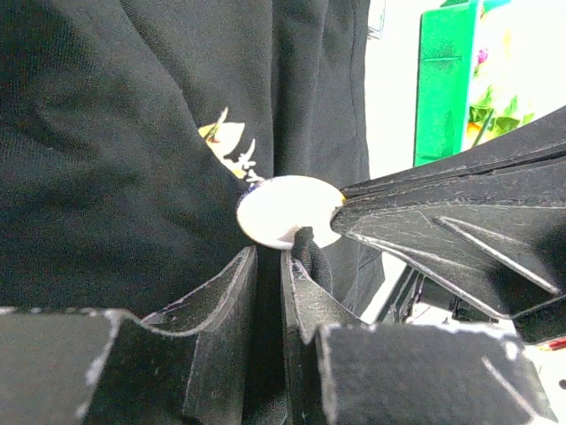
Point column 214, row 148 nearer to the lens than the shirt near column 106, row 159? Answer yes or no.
No
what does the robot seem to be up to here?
handling something on dark fabric
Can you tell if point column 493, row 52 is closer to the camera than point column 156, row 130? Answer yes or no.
No
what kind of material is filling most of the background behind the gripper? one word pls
fabric
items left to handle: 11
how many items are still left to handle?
there are 11 items left to handle.
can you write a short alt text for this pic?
a black gripper by a pale oval piece in front of dark fabric with a small colorful design.
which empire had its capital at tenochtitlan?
the aztec empire
